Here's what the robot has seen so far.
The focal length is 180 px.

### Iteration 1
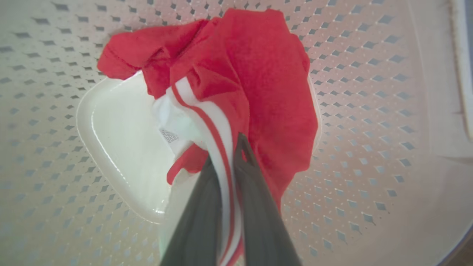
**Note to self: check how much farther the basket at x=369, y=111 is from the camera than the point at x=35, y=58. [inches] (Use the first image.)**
Roughly 2 inches


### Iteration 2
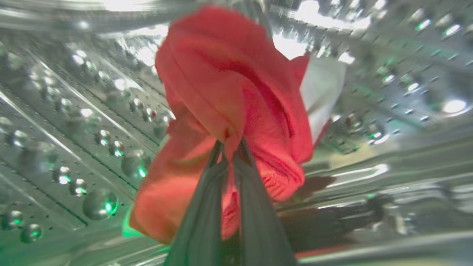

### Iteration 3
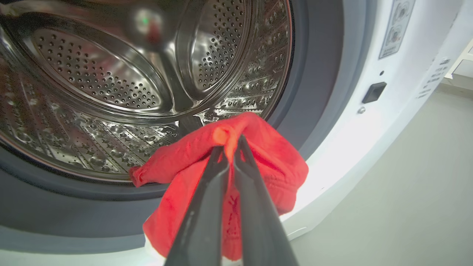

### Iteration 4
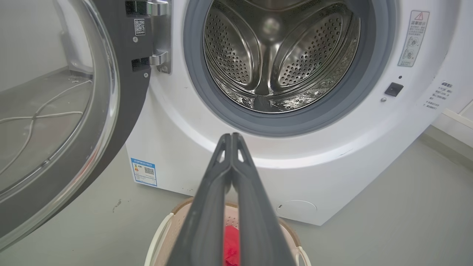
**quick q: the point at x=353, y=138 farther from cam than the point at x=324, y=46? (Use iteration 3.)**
Yes

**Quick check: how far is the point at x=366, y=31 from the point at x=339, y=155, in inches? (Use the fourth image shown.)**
Roughly 10 inches

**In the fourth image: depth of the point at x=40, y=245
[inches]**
Roughly 16 inches

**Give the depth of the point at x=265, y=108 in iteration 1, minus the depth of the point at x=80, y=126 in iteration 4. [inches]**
-3 inches

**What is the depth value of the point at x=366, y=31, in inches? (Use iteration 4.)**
Roughly 12 inches

